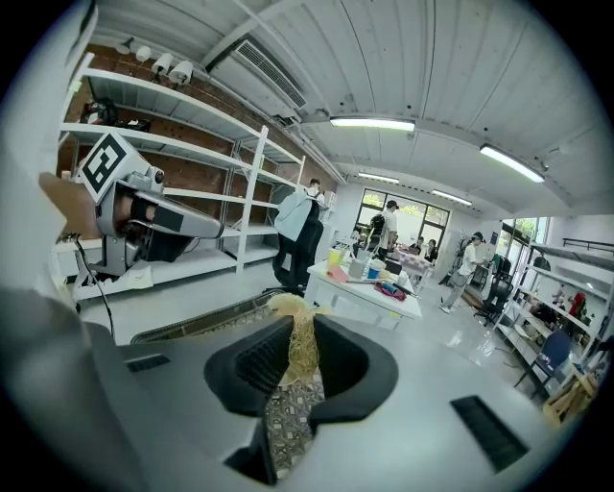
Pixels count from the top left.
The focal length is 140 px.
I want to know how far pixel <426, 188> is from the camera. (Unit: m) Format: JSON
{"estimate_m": 3.55}

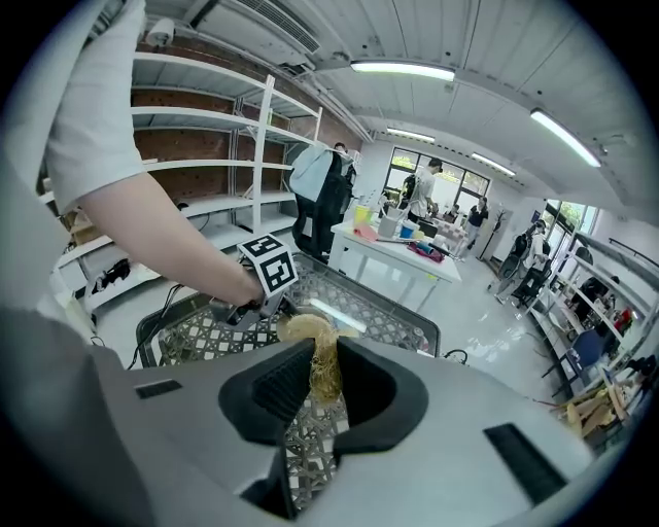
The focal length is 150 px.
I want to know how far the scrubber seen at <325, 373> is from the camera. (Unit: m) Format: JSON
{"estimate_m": 0.10}

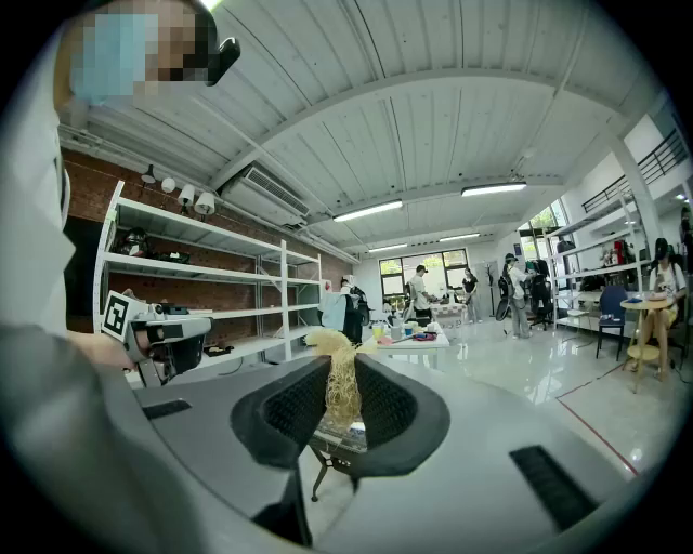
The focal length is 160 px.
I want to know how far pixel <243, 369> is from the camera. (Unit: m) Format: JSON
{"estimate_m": 1.86}

